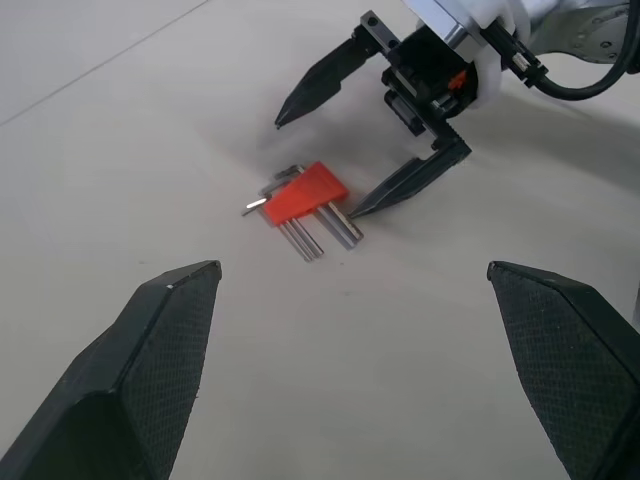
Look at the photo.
Does the spot at pixel x=315, y=98 lie farther from the camera than the spot at pixel x=160, y=450?
Yes.

How far away does the spot at pixel x=605, y=26 sit from the point where this was shot?
8.7 in.

I'm wondering how far the spot at pixel x=478, y=40 is from the spot at pixel x=160, y=450.
7.9 in.

The spot at pixel x=581, y=441 — depth?
2.6 in.

The spot at pixel x=478, y=40 — depth?
7.1 in.

Camera-wise, the spot at pixel x=493, y=284 or the spot at pixel x=232, y=210, which is closer?
The spot at pixel x=493, y=284.

